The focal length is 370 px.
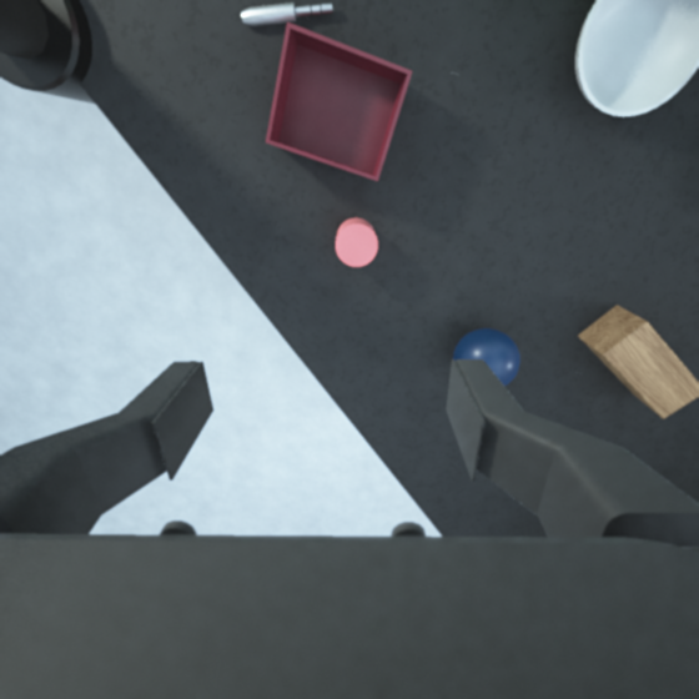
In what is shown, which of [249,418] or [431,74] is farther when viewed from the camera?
[249,418]

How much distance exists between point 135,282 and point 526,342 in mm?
1122

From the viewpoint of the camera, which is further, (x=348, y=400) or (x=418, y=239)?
(x=348, y=400)

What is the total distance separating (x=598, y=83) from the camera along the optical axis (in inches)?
12.16

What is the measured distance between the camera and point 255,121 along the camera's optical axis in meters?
0.325

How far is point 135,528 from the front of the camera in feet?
5.385

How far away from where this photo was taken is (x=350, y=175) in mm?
344

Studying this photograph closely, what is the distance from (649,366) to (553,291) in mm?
123

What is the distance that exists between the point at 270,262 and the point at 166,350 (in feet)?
3.298

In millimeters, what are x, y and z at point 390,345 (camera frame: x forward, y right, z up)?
(426, 47, 5)

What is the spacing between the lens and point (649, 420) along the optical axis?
0.476 meters

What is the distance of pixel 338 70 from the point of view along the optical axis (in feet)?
1.002

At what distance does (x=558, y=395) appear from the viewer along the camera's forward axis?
45.8cm

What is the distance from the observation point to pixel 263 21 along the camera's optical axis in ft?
0.941

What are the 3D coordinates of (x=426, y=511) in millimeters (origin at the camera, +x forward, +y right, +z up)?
(553, 114, -241)

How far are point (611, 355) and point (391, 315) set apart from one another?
8.92 inches

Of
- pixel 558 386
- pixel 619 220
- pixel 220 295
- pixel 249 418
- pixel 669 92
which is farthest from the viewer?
pixel 249 418

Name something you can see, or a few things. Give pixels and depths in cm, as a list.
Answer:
- bowl [637, 53]: 30.0 cm
- cylinder [356, 242]: 33.8 cm
- tray [335, 102]: 31.6 cm
- plug [282, 13]: 28.3 cm
- ball [491, 352]: 36.4 cm
- block [642, 361]: 38.1 cm
